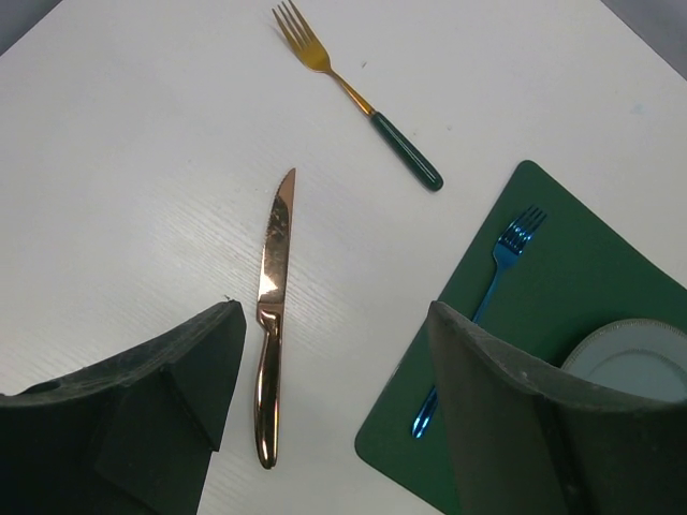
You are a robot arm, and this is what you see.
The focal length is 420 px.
Out of the spot at (x=134, y=190) and the spot at (x=394, y=102), which is closer in? -> the spot at (x=134, y=190)
Can you tell how far the spot at (x=279, y=203) is from the camera? I need it in inches. -> 12.4 in
How far are the spot at (x=465, y=124) and the spot at (x=664, y=319) from each other? I need it in inches. -> 10.6 in
Work out how far the spot at (x=465, y=124) is from the camera's viewpoint. I need it in inches. -> 14.6 in
Of the spot at (x=619, y=300) and the spot at (x=363, y=442), is the latter farther from the camera? (Y/N) -> N
Where along the depth axis is the spot at (x=664, y=319), counting from the camera? I need it in inches. -> 15.8 in
How much is the distance from the spot at (x=394, y=102) to the spot at (x=363, y=442)? I need it in inches. -> 10.8 in
